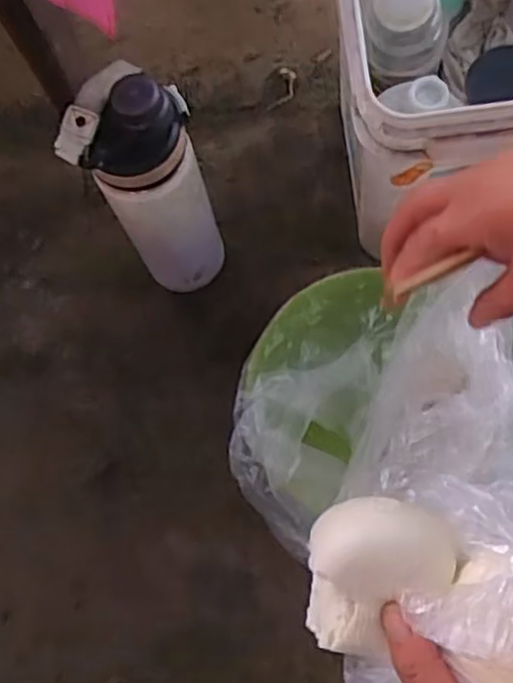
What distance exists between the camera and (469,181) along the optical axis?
1.186ft

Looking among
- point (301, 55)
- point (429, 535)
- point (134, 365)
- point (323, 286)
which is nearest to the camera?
point (429, 535)

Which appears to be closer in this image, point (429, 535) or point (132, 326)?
point (429, 535)

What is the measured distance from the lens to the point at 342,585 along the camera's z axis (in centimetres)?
35.0

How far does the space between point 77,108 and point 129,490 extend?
0.328 m

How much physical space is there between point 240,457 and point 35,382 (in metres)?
0.240

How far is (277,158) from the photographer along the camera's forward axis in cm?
68.8

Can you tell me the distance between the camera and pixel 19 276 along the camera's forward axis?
0.678 meters

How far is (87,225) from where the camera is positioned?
2.237 ft

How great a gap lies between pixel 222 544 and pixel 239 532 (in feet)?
0.057

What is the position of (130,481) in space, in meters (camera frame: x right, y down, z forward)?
(-0.109, 0.121, 0.627)

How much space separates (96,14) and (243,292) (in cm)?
30.9

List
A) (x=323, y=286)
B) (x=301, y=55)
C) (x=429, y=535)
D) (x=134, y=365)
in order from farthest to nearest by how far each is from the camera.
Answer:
(x=301, y=55) > (x=134, y=365) > (x=323, y=286) > (x=429, y=535)

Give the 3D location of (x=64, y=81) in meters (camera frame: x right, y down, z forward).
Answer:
(-0.148, -0.200, 0.545)

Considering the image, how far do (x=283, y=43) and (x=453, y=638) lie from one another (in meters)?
0.635

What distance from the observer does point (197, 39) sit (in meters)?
0.743

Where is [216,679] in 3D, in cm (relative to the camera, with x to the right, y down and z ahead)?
(-3.1, 26.4, 56.8)

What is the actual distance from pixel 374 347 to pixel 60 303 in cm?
29.8

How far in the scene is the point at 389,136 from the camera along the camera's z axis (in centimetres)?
45.0

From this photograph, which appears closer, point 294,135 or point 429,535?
point 429,535

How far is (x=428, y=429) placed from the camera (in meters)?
0.408

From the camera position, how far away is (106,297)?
65.9 centimetres

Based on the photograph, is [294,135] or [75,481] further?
[294,135]
